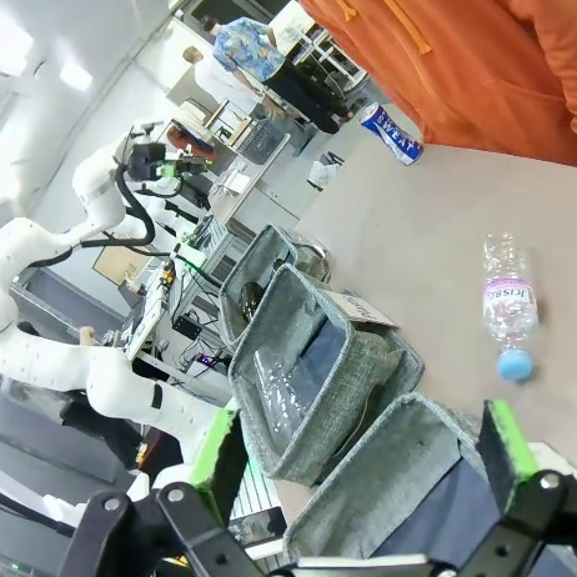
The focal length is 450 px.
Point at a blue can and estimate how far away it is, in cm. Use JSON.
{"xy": [390, 134], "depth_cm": 80.6}
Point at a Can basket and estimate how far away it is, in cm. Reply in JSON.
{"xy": [366, 457], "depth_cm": 41.4}
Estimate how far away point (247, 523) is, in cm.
74.2
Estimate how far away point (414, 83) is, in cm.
73.2
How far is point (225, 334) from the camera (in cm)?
88.9
